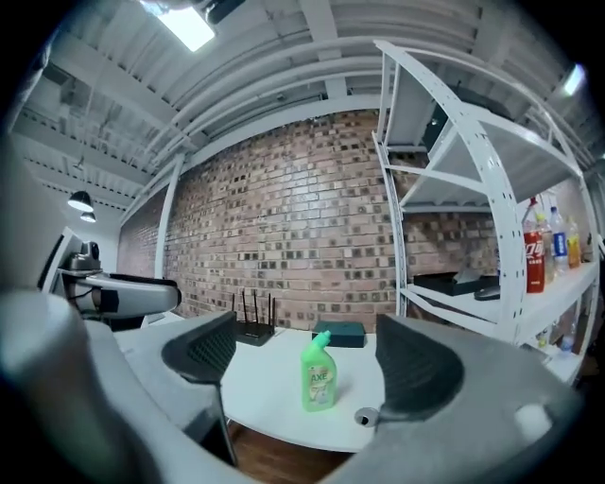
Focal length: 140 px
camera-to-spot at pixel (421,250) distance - 0.65 m
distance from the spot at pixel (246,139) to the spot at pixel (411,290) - 1.75 m
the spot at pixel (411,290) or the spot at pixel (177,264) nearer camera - the spot at pixel (411,290)
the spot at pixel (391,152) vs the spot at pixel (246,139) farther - the spot at pixel (246,139)
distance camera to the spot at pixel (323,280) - 0.77 m
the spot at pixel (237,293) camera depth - 0.92 m
